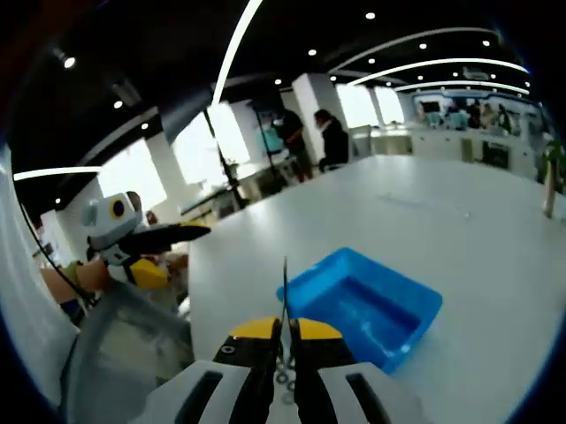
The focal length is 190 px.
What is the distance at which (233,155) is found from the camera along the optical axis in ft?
13.050

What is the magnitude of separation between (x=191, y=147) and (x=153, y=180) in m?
1.134

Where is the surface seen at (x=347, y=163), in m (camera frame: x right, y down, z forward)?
(0.583, -0.587, 1.636)

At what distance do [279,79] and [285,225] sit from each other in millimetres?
4055

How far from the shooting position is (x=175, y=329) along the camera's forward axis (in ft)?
0.838

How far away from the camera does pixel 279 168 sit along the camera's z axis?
2206 mm

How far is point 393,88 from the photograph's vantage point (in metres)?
4.051

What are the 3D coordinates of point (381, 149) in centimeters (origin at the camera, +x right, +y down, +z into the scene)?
(175.9, -139.5, 290.1)

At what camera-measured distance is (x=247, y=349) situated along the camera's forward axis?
0.065 metres

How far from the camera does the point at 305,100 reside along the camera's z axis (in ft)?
10.703

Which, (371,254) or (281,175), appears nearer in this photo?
(371,254)

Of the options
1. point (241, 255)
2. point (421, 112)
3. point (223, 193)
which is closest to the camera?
point (241, 255)

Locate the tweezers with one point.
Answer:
(285,283)

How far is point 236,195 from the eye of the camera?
40.33 inches

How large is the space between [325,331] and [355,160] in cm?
176.3

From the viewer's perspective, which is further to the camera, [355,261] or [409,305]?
[355,261]

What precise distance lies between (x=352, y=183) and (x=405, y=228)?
1.298ft

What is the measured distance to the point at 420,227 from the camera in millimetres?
318
